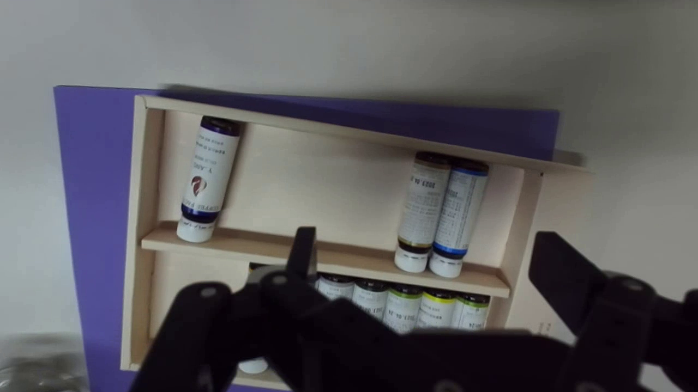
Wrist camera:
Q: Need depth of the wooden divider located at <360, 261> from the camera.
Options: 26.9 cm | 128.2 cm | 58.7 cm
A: 26.9 cm
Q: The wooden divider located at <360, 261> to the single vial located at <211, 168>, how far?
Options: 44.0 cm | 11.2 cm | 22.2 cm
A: 11.2 cm
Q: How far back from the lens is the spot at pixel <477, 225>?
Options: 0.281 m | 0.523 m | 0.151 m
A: 0.281 m
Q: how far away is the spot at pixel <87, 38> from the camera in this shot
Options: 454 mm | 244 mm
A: 244 mm
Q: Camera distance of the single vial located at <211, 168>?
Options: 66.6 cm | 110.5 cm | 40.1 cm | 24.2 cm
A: 24.2 cm
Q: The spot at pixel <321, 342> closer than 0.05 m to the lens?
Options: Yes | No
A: No
